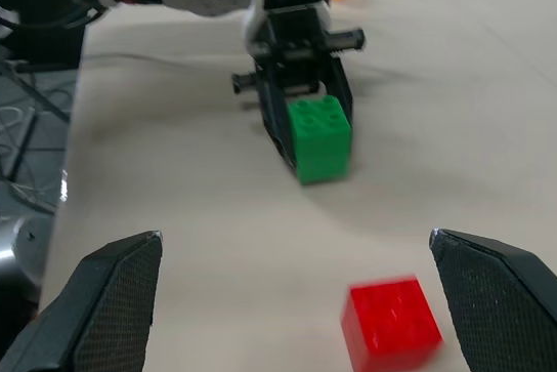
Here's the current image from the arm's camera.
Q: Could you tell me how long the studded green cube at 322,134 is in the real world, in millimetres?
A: 49 millimetres
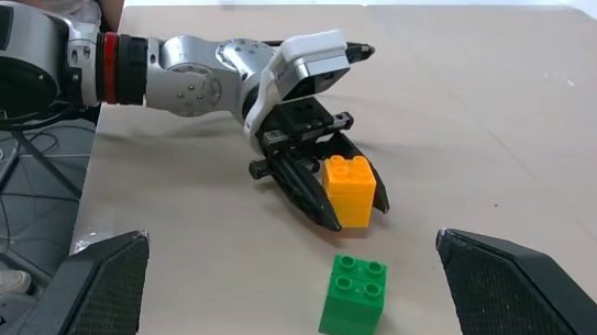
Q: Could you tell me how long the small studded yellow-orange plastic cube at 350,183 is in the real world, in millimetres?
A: 47 millimetres
